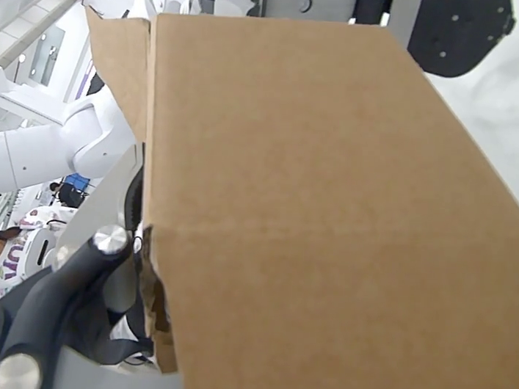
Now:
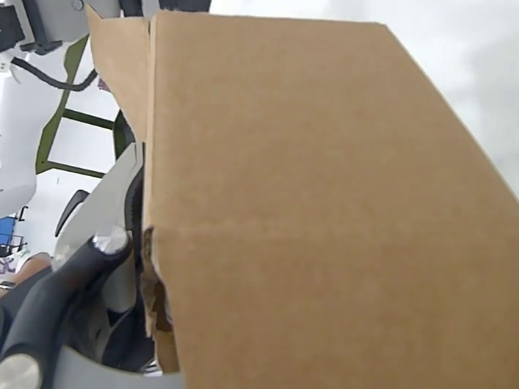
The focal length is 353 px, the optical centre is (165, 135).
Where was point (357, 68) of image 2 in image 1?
moved
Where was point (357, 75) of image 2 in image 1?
moved
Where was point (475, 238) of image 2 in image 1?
on the gripper
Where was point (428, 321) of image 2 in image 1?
on the gripper
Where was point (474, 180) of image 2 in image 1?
on the gripper
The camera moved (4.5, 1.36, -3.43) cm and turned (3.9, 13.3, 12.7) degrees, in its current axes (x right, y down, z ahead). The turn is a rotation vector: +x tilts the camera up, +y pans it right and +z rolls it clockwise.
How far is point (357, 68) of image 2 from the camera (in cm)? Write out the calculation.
Same point in image 1: it moved, so can't triangulate
Depth ≈ 10.1 cm
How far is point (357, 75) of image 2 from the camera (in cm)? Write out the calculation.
Same point in image 1: it moved, so can't triangulate
Depth ≈ 9.9 cm
